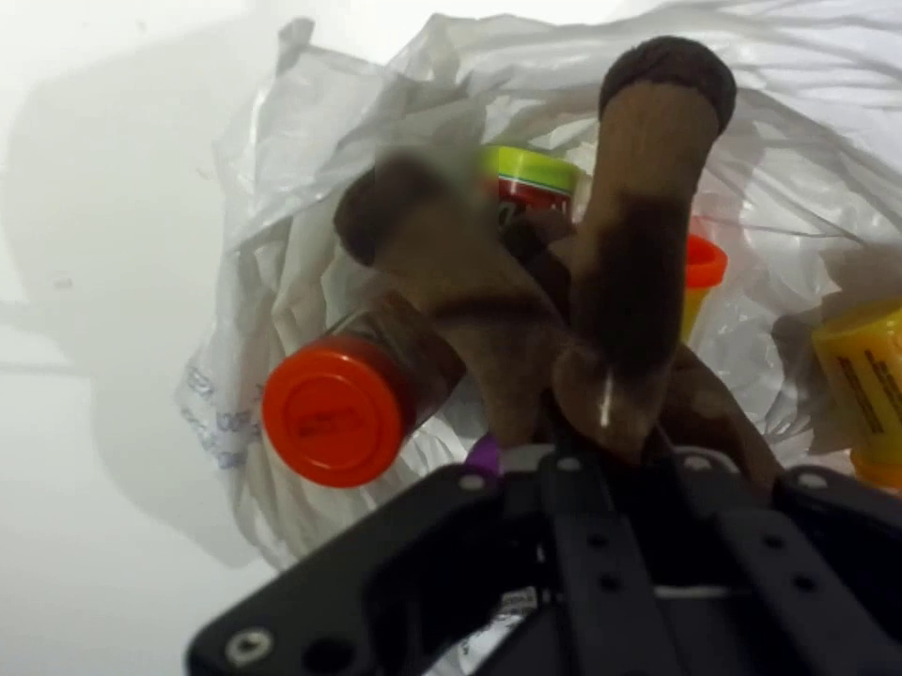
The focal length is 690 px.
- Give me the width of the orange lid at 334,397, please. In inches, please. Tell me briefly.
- It measures about 1.7 inches.
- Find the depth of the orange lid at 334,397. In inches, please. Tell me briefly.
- Close to 7.7 inches.
